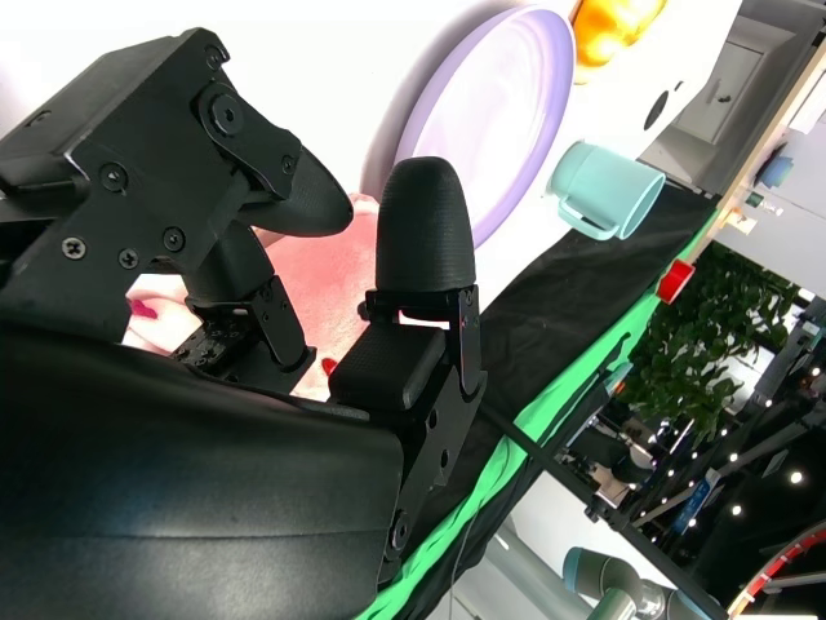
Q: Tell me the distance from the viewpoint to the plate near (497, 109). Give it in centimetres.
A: 36.7 cm
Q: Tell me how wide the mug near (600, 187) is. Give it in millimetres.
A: 106 mm
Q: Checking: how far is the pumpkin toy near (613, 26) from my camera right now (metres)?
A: 0.373 m
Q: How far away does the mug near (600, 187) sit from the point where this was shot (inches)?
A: 20.1 in
